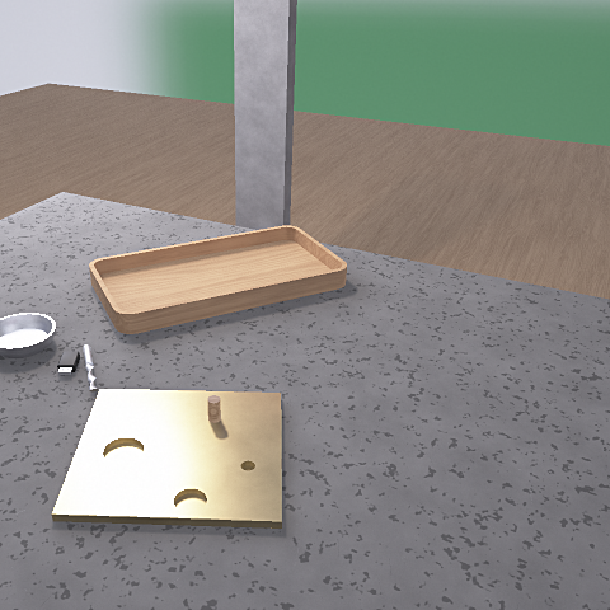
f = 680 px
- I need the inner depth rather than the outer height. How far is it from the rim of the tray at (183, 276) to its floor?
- About 2 cm
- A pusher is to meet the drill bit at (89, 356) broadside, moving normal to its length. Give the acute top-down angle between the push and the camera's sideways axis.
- About 22°
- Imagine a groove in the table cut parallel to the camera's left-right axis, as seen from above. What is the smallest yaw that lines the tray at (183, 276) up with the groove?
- About 29°
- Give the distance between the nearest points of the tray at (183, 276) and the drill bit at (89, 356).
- About 5 cm
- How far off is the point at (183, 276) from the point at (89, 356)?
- About 23 cm
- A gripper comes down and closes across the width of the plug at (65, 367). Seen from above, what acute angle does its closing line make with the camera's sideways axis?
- About 7°
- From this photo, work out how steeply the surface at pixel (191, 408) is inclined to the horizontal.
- About 0°
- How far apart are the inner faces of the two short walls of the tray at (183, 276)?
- About 31 cm
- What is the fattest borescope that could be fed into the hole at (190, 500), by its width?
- About 3 cm
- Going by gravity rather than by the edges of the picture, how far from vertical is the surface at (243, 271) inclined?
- About 90°
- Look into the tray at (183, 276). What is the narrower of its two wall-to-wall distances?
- About 16 cm
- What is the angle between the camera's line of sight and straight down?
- About 61°
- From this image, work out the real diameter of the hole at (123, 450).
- About 4 cm
